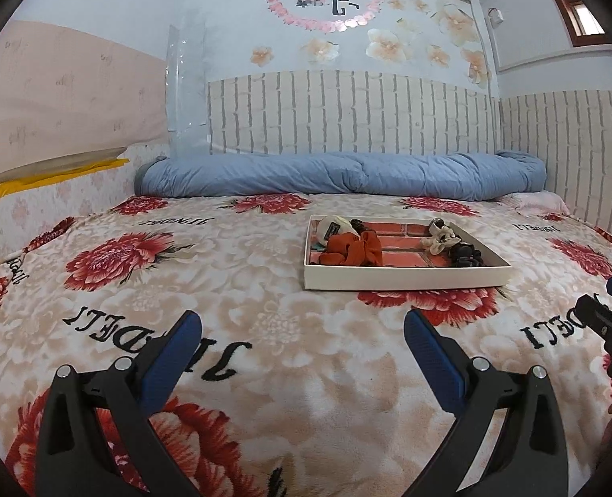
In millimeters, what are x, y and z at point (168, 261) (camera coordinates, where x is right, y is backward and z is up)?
(-243, -388, -23)

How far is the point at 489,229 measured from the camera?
0.50 metres

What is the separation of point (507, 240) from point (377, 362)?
0.50m

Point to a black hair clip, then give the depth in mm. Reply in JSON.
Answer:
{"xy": [467, 255], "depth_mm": 330}

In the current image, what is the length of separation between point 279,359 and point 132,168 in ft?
3.77

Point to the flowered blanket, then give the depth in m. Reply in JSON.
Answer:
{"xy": [222, 277], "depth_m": 0.346}

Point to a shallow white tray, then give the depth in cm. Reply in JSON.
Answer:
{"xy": [405, 277], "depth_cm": 30.2}

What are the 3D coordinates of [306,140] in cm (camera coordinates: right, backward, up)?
(0.6, -125.0, 58.7)

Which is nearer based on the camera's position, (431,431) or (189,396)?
(431,431)

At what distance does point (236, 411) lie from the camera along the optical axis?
152mm

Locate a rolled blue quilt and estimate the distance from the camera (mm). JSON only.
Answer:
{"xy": [341, 175], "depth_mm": 894}

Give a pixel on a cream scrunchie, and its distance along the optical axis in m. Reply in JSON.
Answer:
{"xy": [441, 239], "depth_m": 0.423}

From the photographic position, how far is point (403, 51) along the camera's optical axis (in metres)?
0.99

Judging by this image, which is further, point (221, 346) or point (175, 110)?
point (175, 110)

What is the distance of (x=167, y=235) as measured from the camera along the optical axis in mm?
498

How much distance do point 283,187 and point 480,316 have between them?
2.610ft

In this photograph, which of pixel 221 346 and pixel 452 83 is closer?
pixel 221 346

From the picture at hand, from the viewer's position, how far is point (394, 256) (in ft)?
1.33

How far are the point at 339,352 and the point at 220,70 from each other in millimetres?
1513

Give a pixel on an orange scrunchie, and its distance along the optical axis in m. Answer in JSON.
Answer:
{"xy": [353, 249], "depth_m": 0.316}

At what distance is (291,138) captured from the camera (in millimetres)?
1250

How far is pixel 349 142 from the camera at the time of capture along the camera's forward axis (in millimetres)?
1244

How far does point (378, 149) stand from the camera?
4.096 ft
